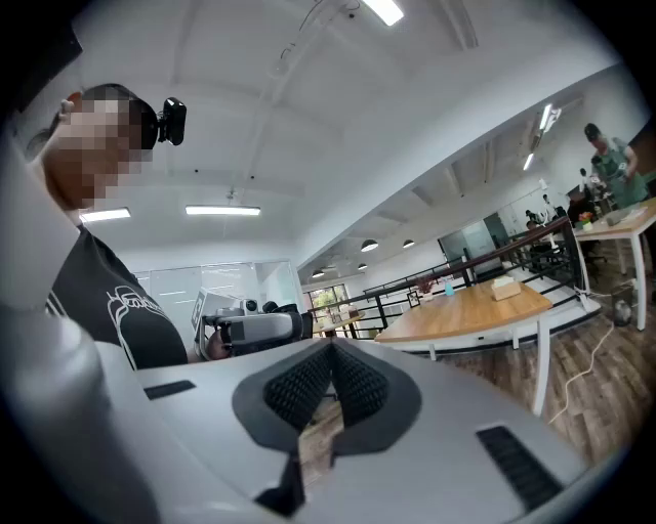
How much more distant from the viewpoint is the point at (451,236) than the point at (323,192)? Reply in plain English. 3.77 m farther.
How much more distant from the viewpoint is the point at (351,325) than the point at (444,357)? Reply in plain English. 0.99 m farther.
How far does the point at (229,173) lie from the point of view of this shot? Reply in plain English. The depth is 2.96 m.
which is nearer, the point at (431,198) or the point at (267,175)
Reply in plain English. That would be the point at (267,175).
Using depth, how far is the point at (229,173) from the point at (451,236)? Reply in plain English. 10.49 m
